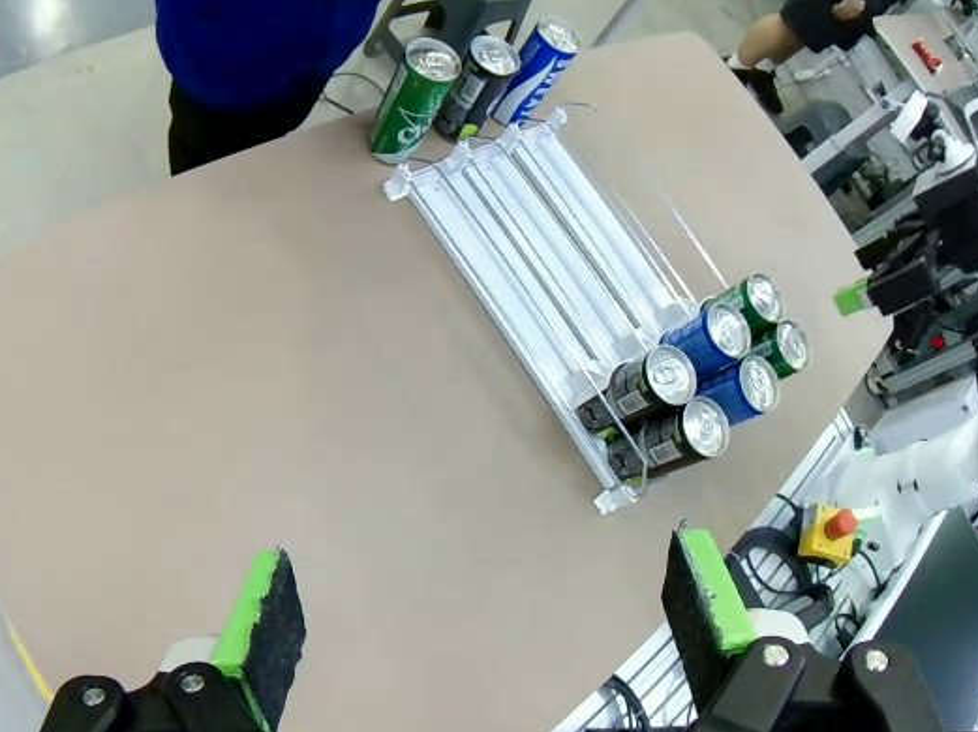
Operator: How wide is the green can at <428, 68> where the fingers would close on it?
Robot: Roughly 4.8 centimeters.
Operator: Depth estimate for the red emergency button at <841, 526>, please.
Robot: Estimated at 79.4 centimeters.
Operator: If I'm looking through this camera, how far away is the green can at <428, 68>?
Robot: Approximately 55.2 centimeters.
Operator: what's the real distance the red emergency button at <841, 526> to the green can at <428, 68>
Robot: Straight line: 77.7 centimeters.
